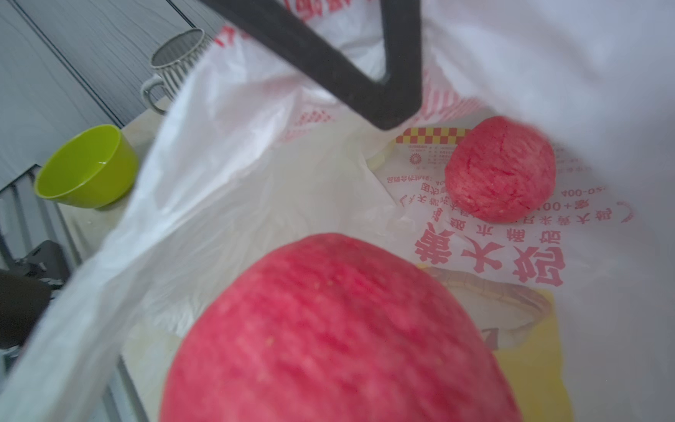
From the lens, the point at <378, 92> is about 7.4cm away.
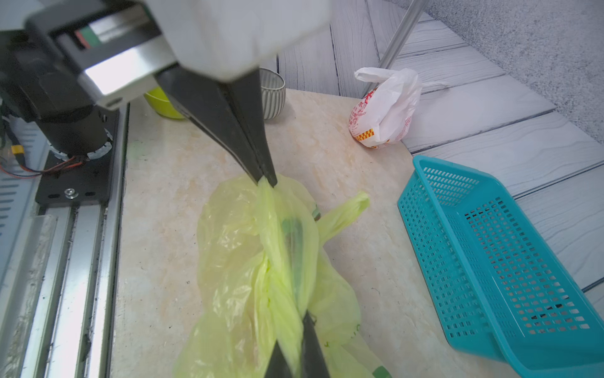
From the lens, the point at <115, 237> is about 27.3cm away.
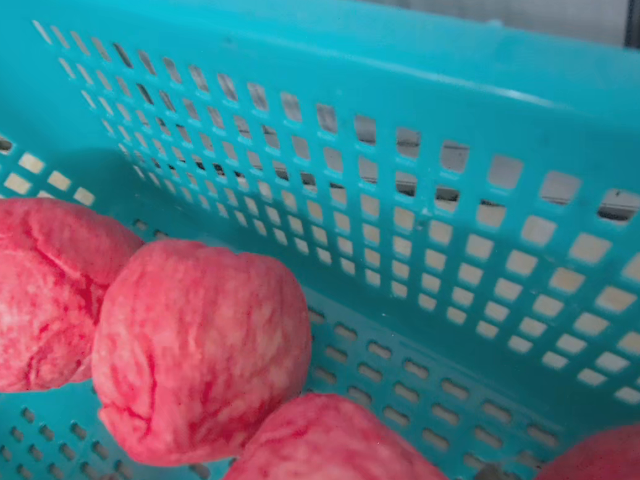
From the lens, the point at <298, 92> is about 10.7cm away.
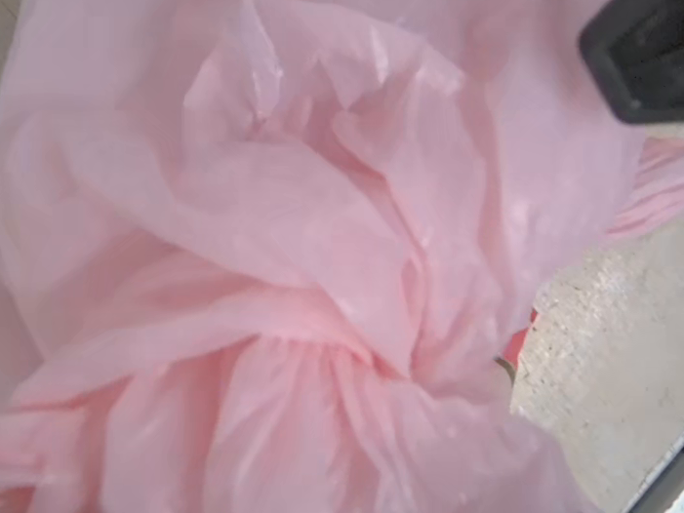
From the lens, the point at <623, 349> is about 26.5cm away.
